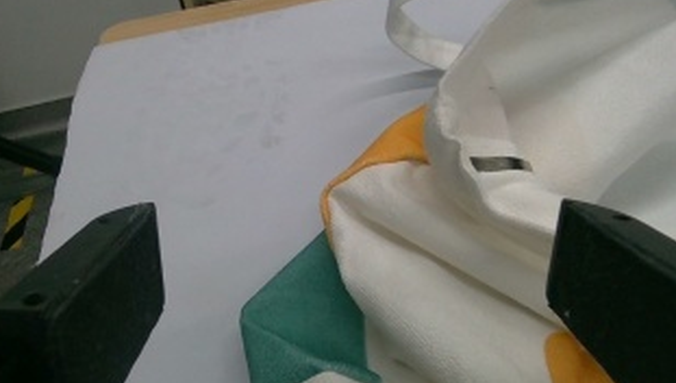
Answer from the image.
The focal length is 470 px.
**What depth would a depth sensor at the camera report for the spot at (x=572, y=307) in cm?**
9.4 centimeters

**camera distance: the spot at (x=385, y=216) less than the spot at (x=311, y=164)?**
Yes

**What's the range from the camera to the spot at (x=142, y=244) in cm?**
8.8 centimeters

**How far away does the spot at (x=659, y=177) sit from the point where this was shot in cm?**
22.2 centimeters

